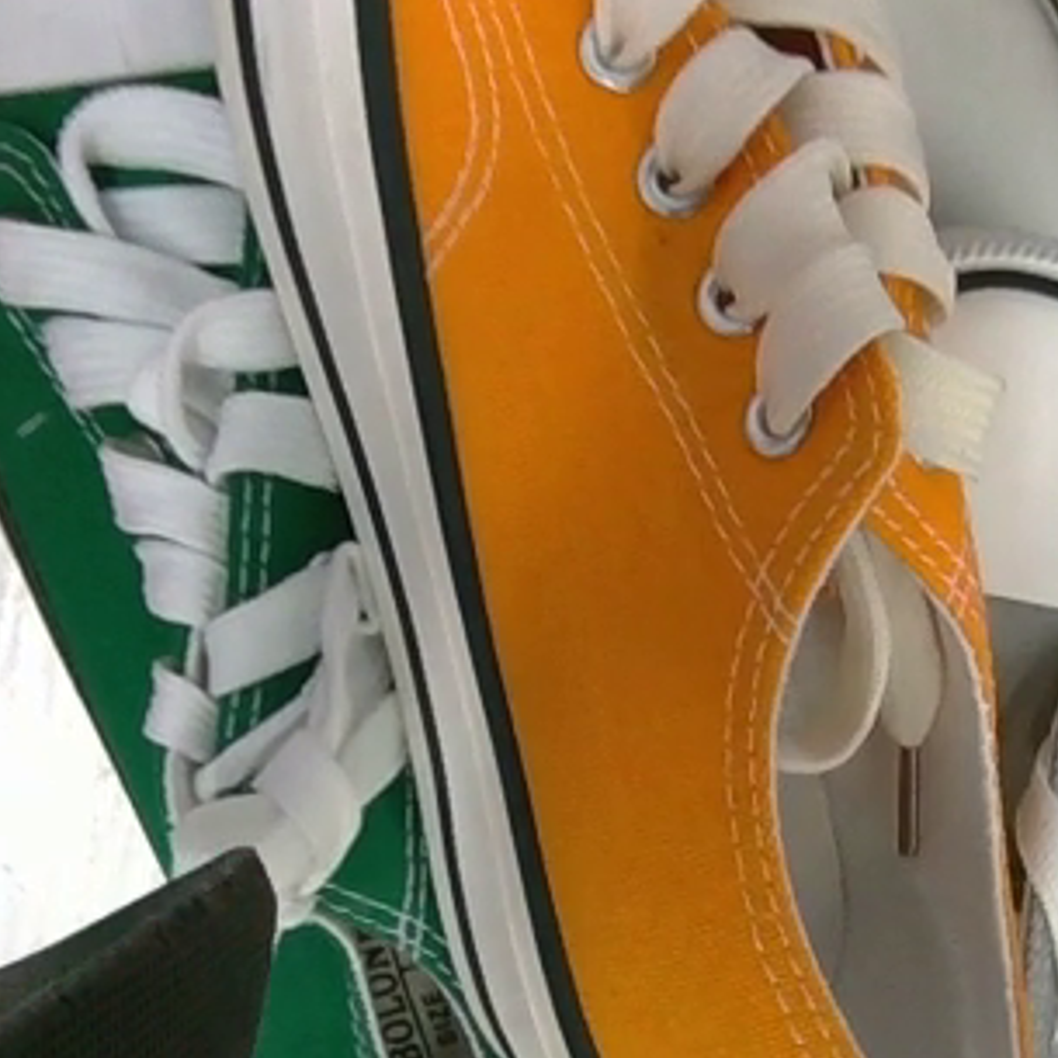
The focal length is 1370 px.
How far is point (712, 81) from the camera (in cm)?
16.3
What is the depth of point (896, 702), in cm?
19.8
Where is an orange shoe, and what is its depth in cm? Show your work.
Position in the image: (584, 150)
Edges: (384, 589), (980, 428)
Size in the image = √((980 − 384)² + (589 − 428)²) = 617 px
Physical size ≈ 8.1 cm
Depth = focal length × physical size / size in the image = 1370 × 8.1 / 617 = 18.0 cm
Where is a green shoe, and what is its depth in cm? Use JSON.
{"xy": [53, 143], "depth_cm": 18.3}
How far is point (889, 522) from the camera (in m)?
0.174
